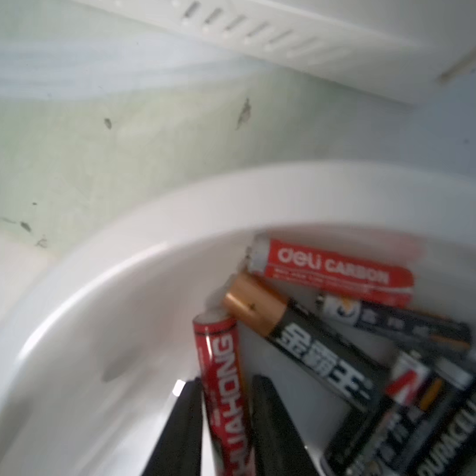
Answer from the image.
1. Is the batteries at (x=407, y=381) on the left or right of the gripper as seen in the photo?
Right.
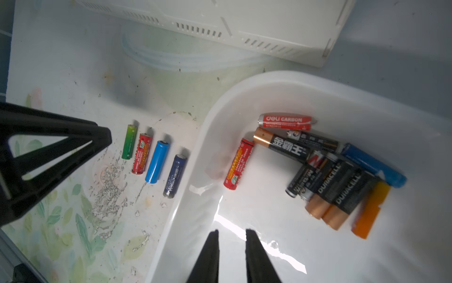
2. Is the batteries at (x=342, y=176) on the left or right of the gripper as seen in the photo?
Right.
